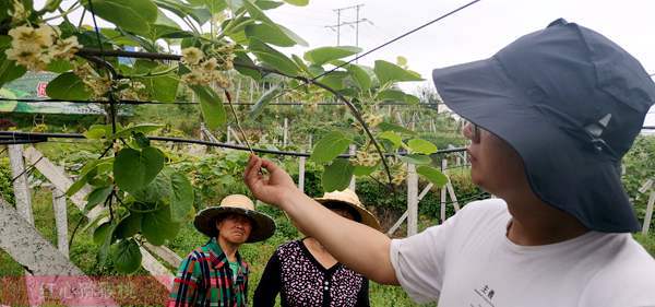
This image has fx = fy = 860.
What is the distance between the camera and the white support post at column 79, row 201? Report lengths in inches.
Roughly 159.5 in.
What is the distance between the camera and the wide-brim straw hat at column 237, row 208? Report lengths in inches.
Roughly 141.8 in.
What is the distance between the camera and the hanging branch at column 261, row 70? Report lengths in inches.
Roughly 70.7 in.
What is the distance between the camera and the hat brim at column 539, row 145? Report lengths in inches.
Roughly 60.5 in.
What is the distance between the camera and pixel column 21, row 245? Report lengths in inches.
Roughly 105.0 in.
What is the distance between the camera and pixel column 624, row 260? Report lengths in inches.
Roughly 62.8 in.
